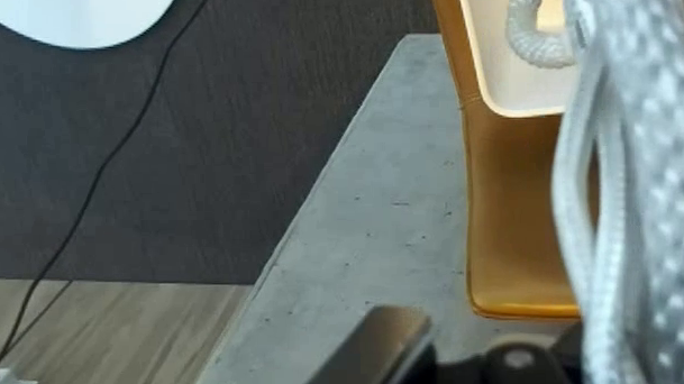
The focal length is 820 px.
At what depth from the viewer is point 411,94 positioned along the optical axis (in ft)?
4.303

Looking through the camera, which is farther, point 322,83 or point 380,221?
point 322,83

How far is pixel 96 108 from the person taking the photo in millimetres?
1899

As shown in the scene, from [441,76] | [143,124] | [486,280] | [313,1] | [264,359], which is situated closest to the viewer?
[486,280]

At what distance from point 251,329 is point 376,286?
0.145m

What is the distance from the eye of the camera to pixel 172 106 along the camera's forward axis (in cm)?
183.6

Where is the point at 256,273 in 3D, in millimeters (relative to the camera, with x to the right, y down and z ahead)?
(-195, 193, 2000)

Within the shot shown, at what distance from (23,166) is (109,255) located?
10.76 inches

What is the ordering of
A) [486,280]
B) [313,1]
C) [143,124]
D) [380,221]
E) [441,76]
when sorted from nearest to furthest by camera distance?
[486,280], [380,221], [441,76], [313,1], [143,124]

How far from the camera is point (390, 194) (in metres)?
1.087

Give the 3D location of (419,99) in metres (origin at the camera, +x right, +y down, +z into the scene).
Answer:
(0.122, -0.144, 1.291)

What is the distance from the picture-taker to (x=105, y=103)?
1885mm

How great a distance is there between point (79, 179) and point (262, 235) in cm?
43.3

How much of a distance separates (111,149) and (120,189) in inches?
3.90

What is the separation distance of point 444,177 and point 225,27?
2.536 ft

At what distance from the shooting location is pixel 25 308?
2.146 m

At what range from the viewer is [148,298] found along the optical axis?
2072mm

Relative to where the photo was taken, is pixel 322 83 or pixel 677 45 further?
pixel 322 83

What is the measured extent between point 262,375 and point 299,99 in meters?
0.941

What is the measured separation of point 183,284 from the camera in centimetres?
209.1

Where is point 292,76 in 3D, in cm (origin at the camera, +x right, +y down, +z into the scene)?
(-9.3, -23.0, 171.1)

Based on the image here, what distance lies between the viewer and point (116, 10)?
1.757 meters
